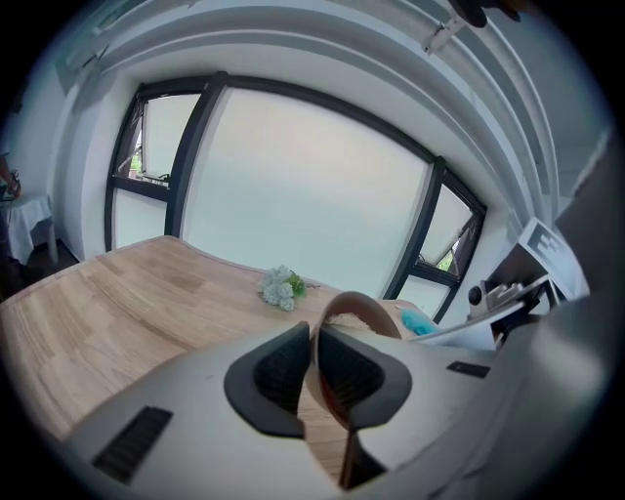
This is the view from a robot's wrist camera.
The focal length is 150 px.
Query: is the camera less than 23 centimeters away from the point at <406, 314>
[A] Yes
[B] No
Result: B
